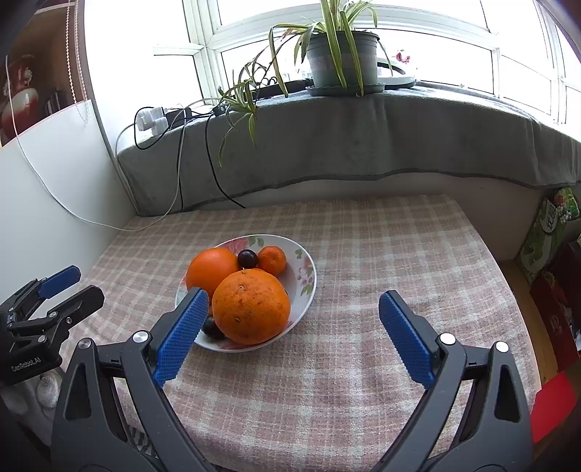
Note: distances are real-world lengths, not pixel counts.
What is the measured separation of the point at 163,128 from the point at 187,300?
480mm

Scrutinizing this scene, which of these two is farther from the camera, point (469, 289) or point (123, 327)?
point (123, 327)

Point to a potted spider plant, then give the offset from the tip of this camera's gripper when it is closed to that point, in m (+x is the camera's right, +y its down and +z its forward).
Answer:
[341, 57], offset (0.077, -0.307, 0.140)

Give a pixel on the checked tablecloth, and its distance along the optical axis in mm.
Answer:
(399, 247), 295 mm

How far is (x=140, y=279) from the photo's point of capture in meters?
0.334

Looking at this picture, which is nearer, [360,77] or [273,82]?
[360,77]

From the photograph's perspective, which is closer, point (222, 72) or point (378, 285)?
point (378, 285)

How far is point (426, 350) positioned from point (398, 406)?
0.144 metres

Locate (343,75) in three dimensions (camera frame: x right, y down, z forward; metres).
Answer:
(0.079, -0.235, 0.276)

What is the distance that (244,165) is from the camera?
0.424 m

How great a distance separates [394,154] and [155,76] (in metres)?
0.888

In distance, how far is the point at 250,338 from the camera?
6.75 inches

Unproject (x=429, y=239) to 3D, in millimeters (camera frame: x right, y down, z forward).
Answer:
(207, 15, 290)

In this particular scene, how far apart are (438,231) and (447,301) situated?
133mm

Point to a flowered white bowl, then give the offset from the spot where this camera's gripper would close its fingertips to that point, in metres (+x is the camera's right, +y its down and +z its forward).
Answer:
[303, 271], offset (0.012, 0.012, 0.132)

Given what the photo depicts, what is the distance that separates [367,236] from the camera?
1.069 feet

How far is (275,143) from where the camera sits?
387 mm

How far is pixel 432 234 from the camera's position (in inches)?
11.72

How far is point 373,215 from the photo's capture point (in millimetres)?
362

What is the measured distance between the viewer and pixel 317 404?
0.156 meters
